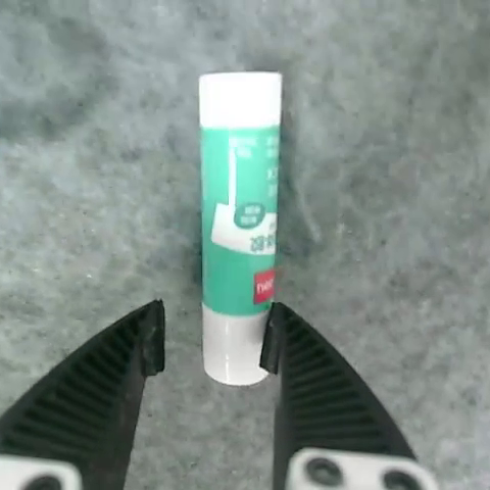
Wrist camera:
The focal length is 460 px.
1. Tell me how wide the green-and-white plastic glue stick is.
0.021m
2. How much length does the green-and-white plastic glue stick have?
It measures roughly 0.089m.
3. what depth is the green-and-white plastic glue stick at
Somewhere near 0.119m.
